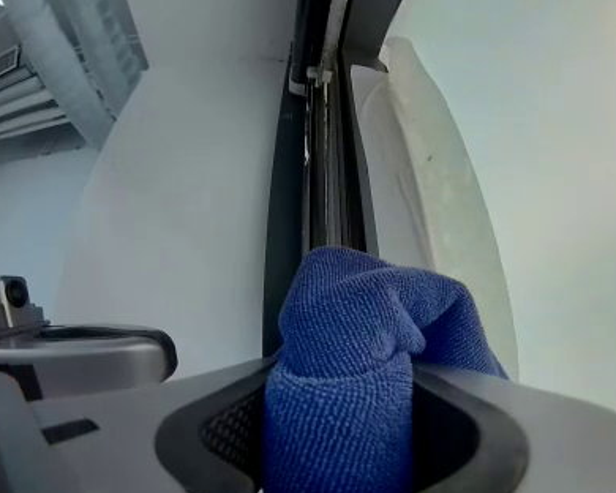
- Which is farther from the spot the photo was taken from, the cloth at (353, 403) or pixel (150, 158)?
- pixel (150, 158)
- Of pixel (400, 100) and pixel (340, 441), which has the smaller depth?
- pixel (340, 441)
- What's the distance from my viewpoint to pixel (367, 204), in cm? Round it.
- 17 centimetres
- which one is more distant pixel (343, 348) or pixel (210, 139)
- pixel (210, 139)
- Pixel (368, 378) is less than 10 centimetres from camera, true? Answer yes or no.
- yes
